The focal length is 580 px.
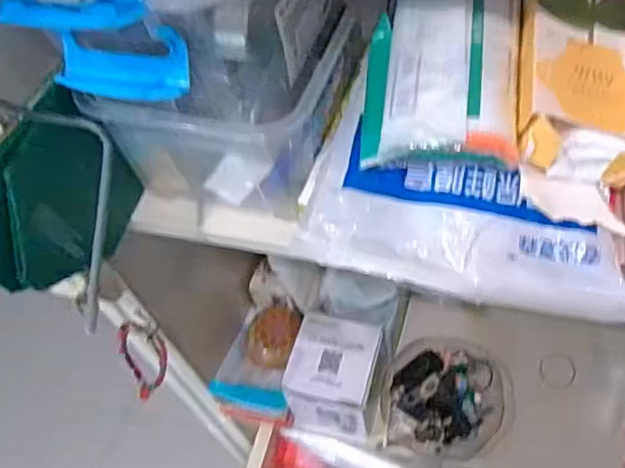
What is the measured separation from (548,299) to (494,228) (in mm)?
55

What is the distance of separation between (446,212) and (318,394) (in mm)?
358

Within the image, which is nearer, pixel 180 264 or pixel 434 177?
pixel 434 177

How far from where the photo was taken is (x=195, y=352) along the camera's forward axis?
74.6 centimetres

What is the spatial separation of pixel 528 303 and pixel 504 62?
0.157 meters

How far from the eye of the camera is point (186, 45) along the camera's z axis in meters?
0.315

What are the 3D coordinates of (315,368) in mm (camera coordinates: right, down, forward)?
(8, 148, 680)

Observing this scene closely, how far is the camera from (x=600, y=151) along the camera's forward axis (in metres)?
0.328

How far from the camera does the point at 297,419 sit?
733mm

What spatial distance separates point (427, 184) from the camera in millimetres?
377

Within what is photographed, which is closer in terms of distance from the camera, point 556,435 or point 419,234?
point 419,234

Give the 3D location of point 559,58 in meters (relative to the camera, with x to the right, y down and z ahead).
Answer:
(0.154, -0.110, 0.339)

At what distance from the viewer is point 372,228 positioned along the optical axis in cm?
37.4

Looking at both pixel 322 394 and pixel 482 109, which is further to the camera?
pixel 322 394

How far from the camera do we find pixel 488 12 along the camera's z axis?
37.2cm

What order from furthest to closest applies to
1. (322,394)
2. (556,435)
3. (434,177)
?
(556,435), (322,394), (434,177)

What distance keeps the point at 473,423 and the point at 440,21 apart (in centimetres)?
51.7

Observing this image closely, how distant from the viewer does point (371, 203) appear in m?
0.381

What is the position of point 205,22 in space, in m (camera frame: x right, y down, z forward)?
(-0.056, -0.113, 0.312)

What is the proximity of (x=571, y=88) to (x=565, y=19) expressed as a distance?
0.057 meters

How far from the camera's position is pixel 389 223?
37.4 cm

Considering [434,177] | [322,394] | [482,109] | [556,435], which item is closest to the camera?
[482,109]

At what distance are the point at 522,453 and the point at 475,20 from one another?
0.577 m
